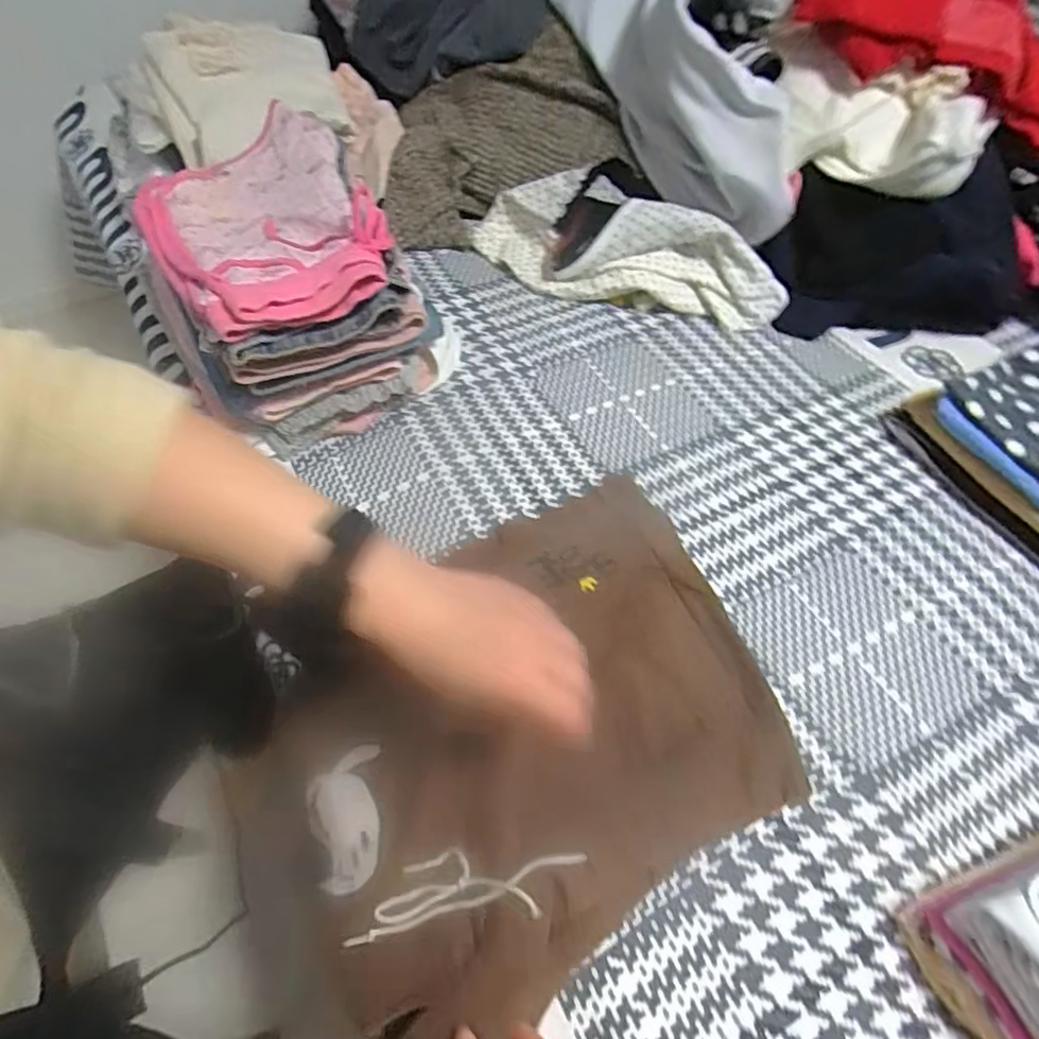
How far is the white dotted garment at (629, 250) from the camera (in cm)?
73.1
